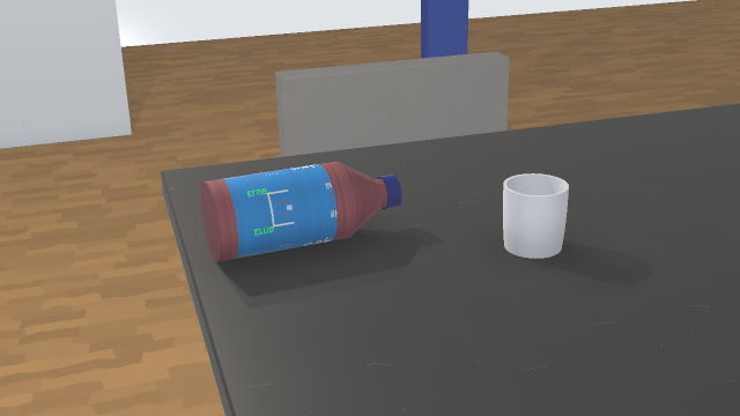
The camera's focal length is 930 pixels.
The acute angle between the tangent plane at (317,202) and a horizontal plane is 66 deg.
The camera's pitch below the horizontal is 22 deg.
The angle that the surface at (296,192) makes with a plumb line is 45 deg.
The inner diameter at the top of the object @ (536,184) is 4.9 cm.
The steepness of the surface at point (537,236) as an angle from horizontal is 86 deg.
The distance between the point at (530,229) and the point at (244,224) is 23.5 cm.
